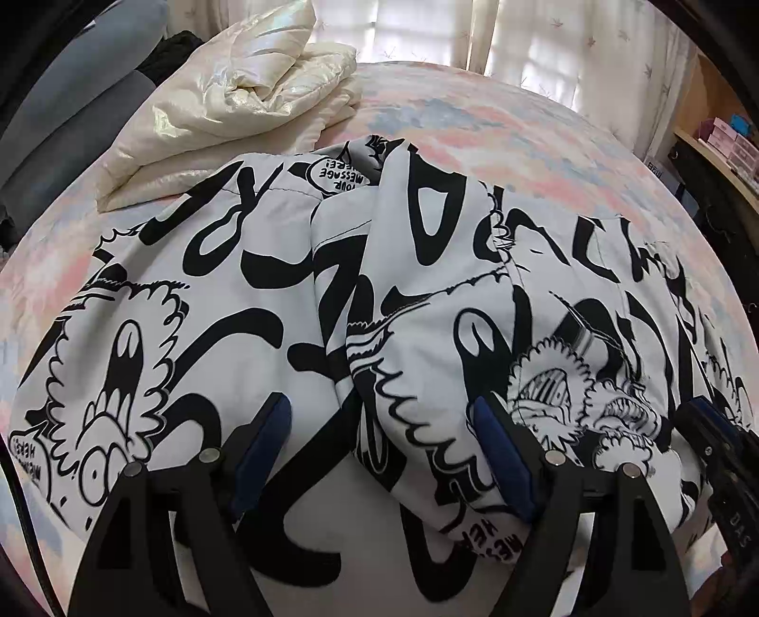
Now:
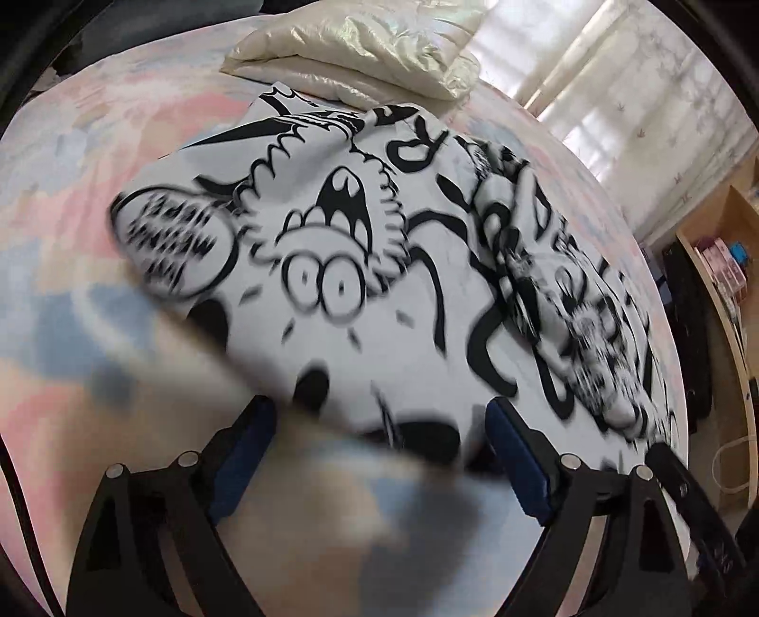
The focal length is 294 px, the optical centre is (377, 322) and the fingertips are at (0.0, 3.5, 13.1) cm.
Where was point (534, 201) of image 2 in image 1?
[411, 198]
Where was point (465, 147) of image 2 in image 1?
[305, 175]
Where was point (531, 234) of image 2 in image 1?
[405, 261]
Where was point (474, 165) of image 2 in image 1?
[316, 194]
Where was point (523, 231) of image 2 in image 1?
[380, 269]
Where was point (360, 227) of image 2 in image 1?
[125, 403]
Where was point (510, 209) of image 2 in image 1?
[365, 239]
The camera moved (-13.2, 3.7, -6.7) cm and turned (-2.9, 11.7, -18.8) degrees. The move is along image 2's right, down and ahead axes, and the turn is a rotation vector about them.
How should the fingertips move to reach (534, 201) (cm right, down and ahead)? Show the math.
Match in image 1: (411, 198)
Lens distortion: too large to triangulate
Estimated depth ≈ 22.7 cm
Right of the camera ≈ 14.5 cm
Down from the camera ≈ -11.2 cm
From the fingertips = (right, down, depth) − fingertips = (14.5, -11.2, 22.7) − (0.0, 3.5, 13.1) = (14.5, -14.7, 9.6) cm
If I closed now, would that point be between the fingertips? no
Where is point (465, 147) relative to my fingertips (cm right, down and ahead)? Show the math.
Match in image 1: (305, 175)
Lens distortion: too large to triangulate
Estimated depth ≈ 23.5 cm
Right of the camera ≈ 8.3 cm
Down from the camera ≈ -16.7 cm
From the fingertips = (right, down, depth) − fingertips = (8.3, -16.7, 23.5) − (0.0, 3.5, 13.1) = (8.3, -20.2, 10.4) cm
If I closed now, would that point be between the fingertips? no
